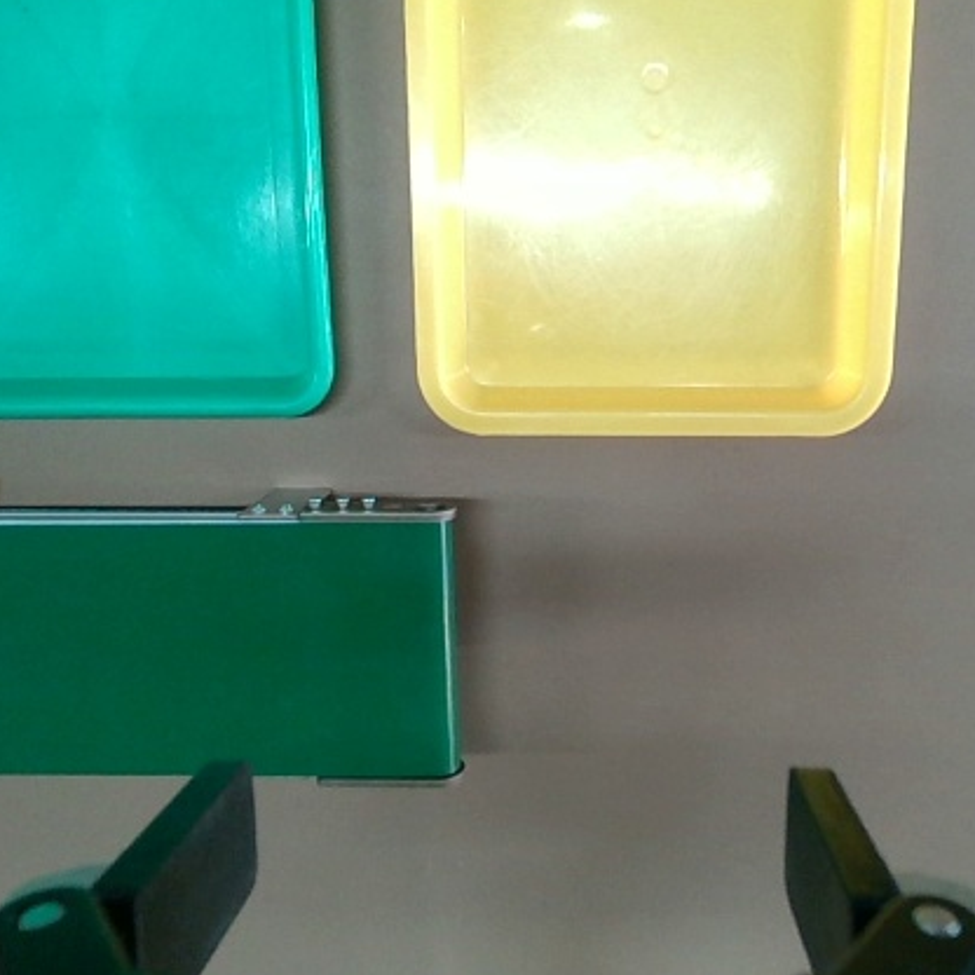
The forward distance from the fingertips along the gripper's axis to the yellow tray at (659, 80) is 0.363 metres.
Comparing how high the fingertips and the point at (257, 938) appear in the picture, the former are higher.
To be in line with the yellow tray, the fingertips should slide 0.053 metres to the right.
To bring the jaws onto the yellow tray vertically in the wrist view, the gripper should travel 0.229 metres up.
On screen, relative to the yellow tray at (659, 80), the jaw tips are lower.
